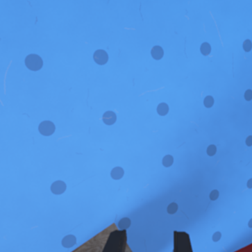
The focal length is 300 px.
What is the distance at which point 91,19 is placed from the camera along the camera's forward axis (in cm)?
14.7

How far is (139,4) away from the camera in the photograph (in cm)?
15.3

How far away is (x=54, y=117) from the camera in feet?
0.488

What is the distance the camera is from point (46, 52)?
0.143m

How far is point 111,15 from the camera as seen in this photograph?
0.491 feet

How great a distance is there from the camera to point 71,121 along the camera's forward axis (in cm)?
15.1

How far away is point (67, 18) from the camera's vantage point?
0.144m
